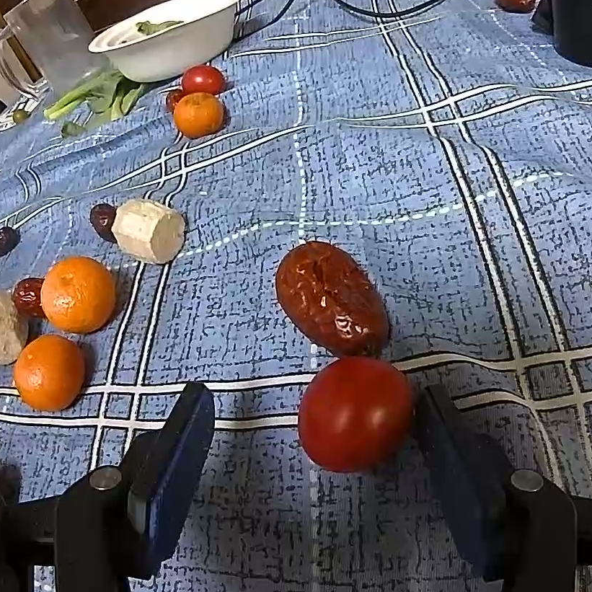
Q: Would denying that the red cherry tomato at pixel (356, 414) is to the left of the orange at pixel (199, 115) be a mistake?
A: no
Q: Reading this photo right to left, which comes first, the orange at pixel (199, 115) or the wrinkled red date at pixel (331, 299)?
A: the wrinkled red date
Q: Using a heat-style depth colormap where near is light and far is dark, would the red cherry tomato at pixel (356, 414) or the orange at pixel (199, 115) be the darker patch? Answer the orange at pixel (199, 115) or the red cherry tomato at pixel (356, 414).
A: the orange
